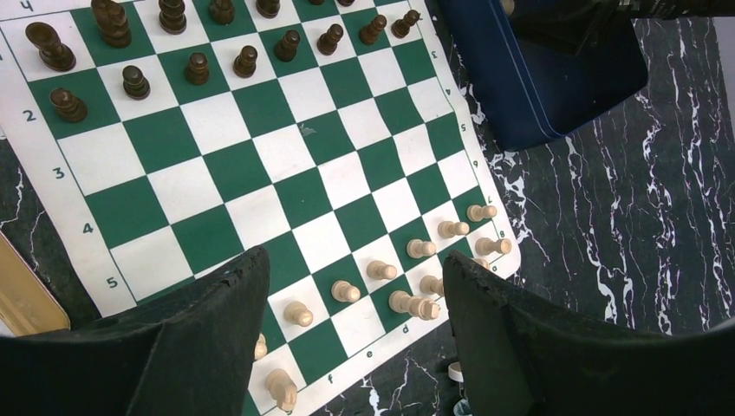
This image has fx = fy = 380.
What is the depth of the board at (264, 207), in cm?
30.0
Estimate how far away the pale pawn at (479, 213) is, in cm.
34.2
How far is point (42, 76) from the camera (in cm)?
22.4
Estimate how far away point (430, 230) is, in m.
0.33
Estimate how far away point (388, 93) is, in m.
0.33
